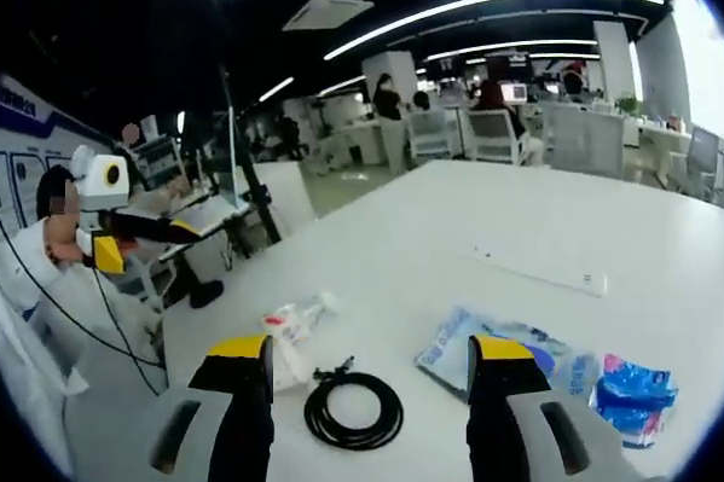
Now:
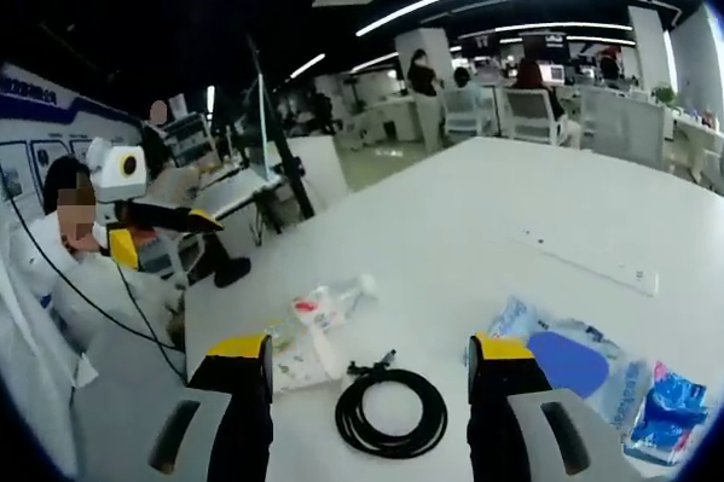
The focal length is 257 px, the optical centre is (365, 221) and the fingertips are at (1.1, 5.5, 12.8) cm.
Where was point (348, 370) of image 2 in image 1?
[314, 375]
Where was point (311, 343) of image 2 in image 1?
[280, 353]
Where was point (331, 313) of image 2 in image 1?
[296, 327]
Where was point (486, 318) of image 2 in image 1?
[433, 325]
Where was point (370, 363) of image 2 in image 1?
[332, 368]
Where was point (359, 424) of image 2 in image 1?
[326, 421]
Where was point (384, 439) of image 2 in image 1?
[348, 433]
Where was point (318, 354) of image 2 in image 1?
[287, 362]
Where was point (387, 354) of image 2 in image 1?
[346, 360]
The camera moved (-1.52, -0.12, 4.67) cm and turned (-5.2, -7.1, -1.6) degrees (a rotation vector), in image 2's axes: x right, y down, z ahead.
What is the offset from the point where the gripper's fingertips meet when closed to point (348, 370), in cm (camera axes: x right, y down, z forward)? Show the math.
In image 1: (314, 375)
Lens distortion: too large to triangulate
Estimated depth: about 25.8 cm
Right of the camera: about -1.9 cm
Down from the camera: about 17.0 cm
From the fingertips = (right, down, depth) - fingertips = (-1.9, 17.0, 25.8) - (1.1, 5.5, 12.8) = (-3.0, 11.5, 13.0) cm
Would the fingertips close on that exact spot? no
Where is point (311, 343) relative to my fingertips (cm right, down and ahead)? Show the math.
In image 1: (280, 353)
Lens distortion: too large to triangulate
Estimated depth: about 24.2 cm
Right of the camera: about -5.7 cm
Down from the camera: about 12.7 cm
From the fingertips = (right, down, depth) - fingertips = (-5.7, 12.7, 24.2) - (1.1, 5.5, 12.8) = (-6.8, 7.2, 11.4) cm
Would the fingertips close on that exact spot? no
